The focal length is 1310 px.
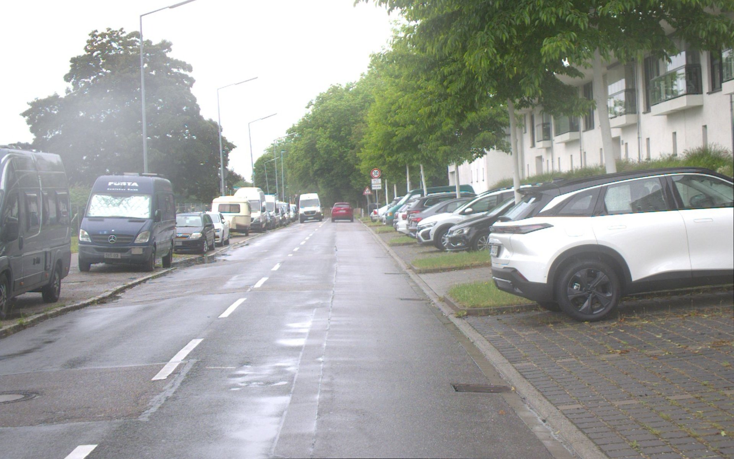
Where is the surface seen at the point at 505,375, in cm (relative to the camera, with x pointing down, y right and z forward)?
(131, 124, 1149)

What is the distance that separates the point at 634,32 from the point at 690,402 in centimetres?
969

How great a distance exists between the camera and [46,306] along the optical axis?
21794mm

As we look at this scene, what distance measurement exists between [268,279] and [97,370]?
13.9 meters

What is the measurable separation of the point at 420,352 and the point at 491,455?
522 centimetres

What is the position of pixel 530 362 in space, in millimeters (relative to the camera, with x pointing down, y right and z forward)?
(1274, 1552, 12249)

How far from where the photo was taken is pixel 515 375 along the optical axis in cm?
1152

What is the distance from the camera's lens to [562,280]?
1489 cm

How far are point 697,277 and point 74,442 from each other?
8.68m

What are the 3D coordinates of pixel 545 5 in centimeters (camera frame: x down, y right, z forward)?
(-284, 236, 1707)

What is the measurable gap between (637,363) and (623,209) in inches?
146

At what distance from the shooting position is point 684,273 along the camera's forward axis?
14.8 meters

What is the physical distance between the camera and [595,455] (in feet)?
25.6

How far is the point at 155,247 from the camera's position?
3413 cm

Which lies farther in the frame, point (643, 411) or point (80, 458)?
point (643, 411)

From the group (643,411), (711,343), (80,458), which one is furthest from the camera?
(711,343)

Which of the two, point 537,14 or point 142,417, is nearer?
point 142,417

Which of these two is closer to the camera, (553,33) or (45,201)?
(553,33)

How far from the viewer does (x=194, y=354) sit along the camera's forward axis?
13221mm

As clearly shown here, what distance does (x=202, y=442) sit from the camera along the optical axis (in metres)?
8.41

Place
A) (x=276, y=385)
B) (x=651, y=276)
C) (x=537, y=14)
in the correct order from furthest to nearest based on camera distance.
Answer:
(x=537, y=14) > (x=651, y=276) > (x=276, y=385)

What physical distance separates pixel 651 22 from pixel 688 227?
13.1 ft

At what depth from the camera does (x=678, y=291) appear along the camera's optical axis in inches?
588
